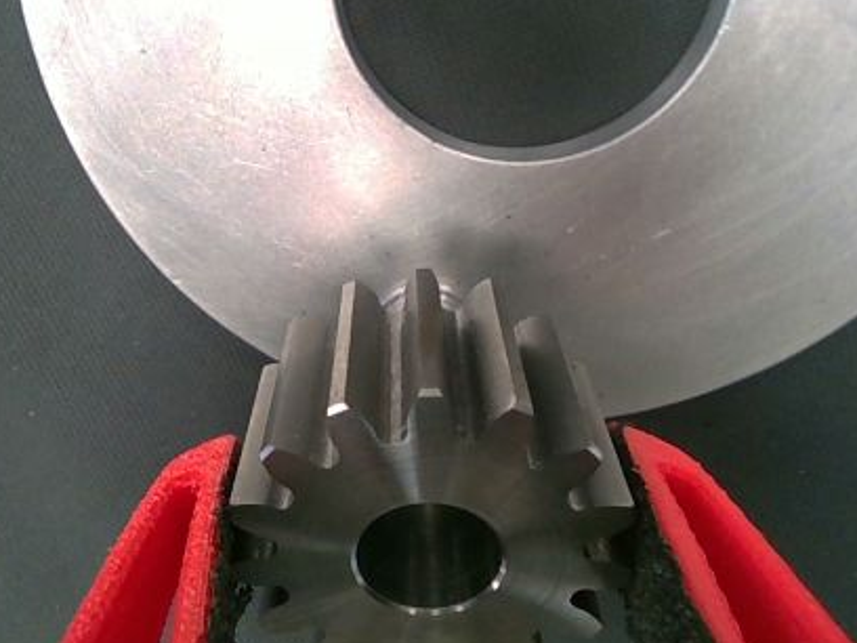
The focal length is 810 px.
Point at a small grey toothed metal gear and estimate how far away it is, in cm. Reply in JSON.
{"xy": [433, 499], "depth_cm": 8.0}
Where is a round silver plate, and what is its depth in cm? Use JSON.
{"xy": [830, 131], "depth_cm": 10.4}
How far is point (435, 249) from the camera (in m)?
0.12
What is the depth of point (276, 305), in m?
0.12
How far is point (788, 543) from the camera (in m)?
0.14
